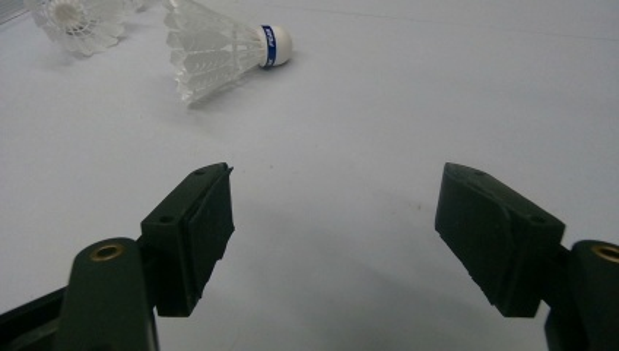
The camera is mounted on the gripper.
### Ranking the point at 590,168 and the point at 310,281 by distance from the camera, which comes out farther?
The point at 590,168.

### Can you tell me whether the point at 172,244 or the point at 76,62 is closer to the camera?
The point at 172,244.

### Figure out whether the point at 412,243 or the point at 272,196 is nearer the camera.
The point at 412,243.

### I'd like the distance from the camera to the point at 570,167. Round it. Spell it out.
Six inches.

### How far is the point at 172,244 from the point at 570,167? Round it. Spell it out.
Seven inches.

